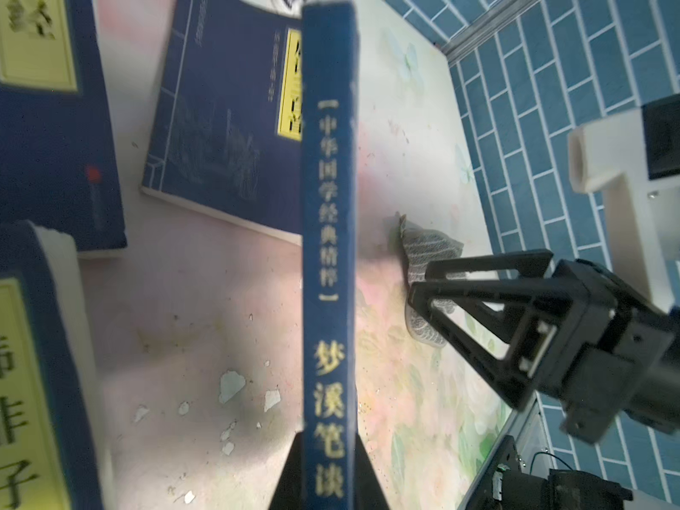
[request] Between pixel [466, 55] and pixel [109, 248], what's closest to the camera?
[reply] Pixel [109, 248]
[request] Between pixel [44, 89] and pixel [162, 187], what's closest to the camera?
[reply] Pixel [44, 89]
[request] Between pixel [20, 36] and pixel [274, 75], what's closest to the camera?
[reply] Pixel [20, 36]
